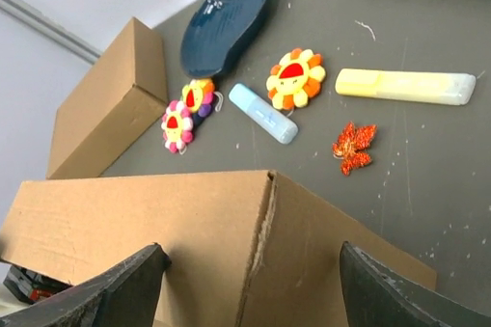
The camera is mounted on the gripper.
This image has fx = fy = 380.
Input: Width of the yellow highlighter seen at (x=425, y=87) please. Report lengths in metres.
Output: 0.023
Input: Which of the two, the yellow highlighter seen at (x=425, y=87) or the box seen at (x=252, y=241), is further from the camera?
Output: yellow highlighter
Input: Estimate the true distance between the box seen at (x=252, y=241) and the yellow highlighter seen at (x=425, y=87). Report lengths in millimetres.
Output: 230
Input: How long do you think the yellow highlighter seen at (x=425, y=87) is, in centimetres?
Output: 11.5
